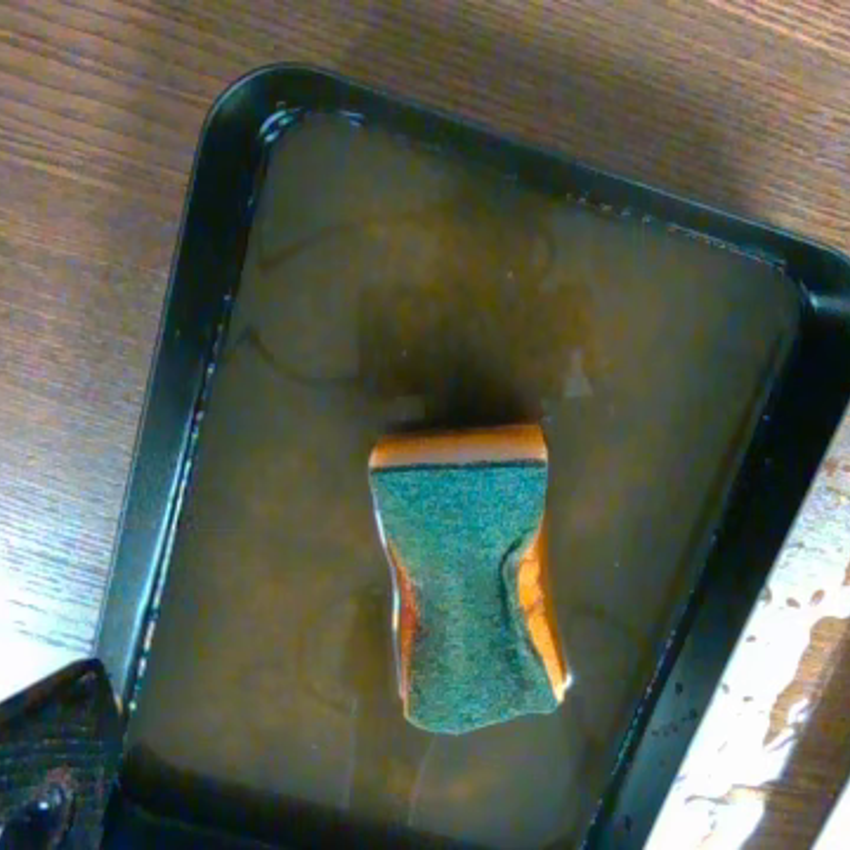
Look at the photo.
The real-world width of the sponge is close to 0.049 metres.
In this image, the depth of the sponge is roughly 0.237 metres.
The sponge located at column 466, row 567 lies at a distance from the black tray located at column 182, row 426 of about 0.102 metres.
